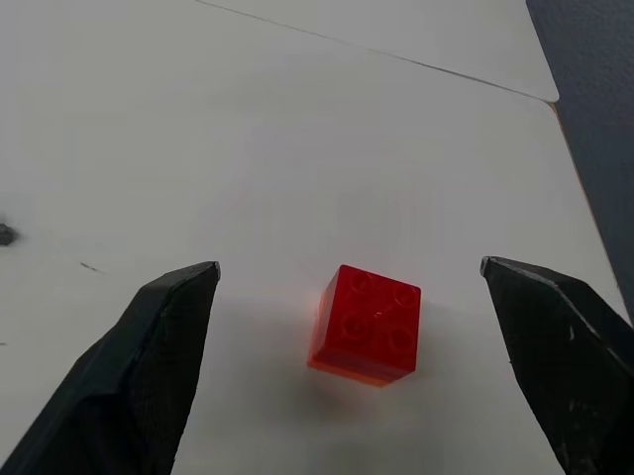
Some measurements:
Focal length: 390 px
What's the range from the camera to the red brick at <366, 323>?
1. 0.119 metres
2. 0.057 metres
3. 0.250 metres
1
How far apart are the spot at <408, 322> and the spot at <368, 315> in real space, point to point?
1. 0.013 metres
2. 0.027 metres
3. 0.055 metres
1
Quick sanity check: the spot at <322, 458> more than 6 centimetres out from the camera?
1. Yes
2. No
1
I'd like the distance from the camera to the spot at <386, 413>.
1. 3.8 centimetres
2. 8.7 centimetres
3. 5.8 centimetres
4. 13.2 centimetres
4
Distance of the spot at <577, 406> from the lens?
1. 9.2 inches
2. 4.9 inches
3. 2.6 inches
3
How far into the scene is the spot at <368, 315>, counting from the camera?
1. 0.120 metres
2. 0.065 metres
1
